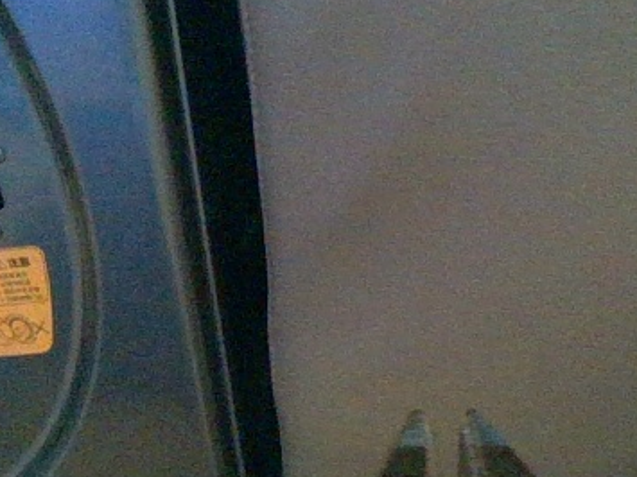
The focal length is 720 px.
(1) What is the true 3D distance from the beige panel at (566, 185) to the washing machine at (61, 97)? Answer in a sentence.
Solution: The straight-line distance between the beige panel at (566, 185) and the washing machine at (61, 97) is 21.5 cm.
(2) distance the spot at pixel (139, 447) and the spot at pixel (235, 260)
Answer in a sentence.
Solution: Between the spot at pixel (139, 447) and the spot at pixel (235, 260), the distance is 11.7 cm.
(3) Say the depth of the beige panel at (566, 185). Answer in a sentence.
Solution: The beige panel at (566, 185) lies at roughly 30.9 cm from the camera.
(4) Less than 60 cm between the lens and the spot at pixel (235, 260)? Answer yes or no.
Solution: yes
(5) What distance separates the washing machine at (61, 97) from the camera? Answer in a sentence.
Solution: The camera is separated from the washing machine at (61, 97) by 29.7 cm.
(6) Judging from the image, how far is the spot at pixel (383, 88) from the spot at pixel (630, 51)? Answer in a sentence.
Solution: Between the spot at pixel (383, 88) and the spot at pixel (630, 51), the distance is 10.0 cm.
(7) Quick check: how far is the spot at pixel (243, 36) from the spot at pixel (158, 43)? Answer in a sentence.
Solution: A string stretched from the spot at pixel (243, 36) to the spot at pixel (158, 43) would measure 3.5 cm.
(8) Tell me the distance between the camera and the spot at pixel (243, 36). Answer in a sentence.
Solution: Looking through the camera, the spot at pixel (243, 36) is about 30.3 cm away.
